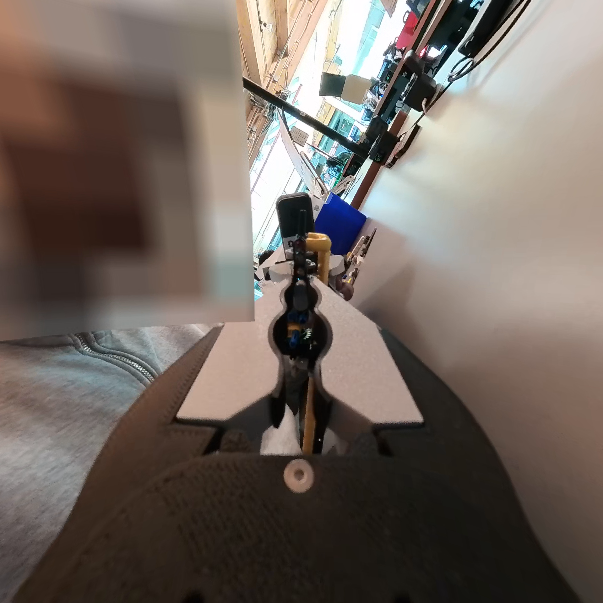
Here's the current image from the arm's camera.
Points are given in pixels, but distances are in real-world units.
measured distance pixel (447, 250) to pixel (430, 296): 0.040 m
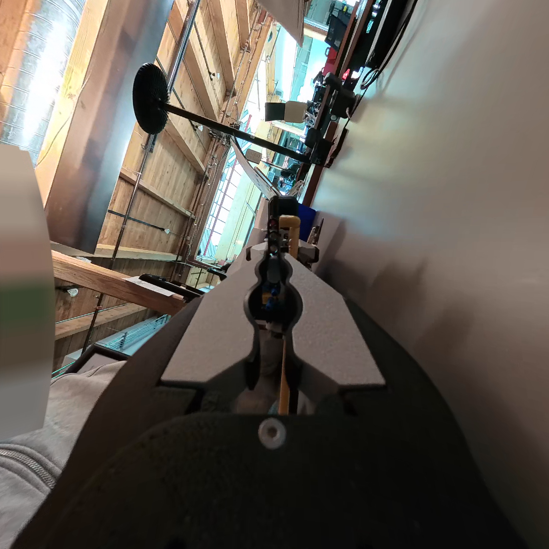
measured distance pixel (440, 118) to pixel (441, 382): 0.162 m
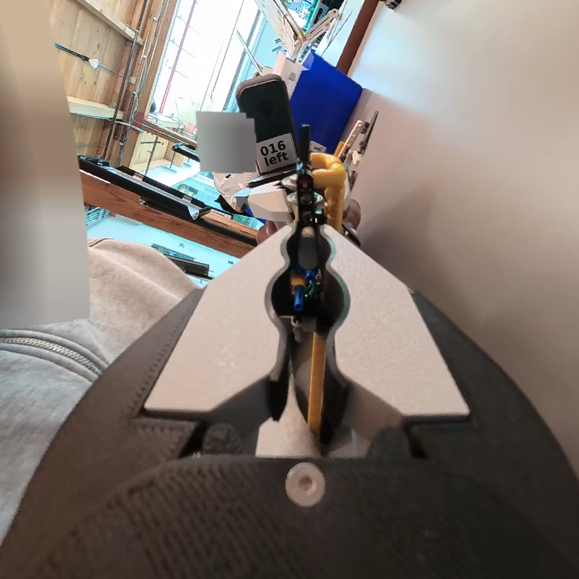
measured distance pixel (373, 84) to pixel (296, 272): 0.444 m
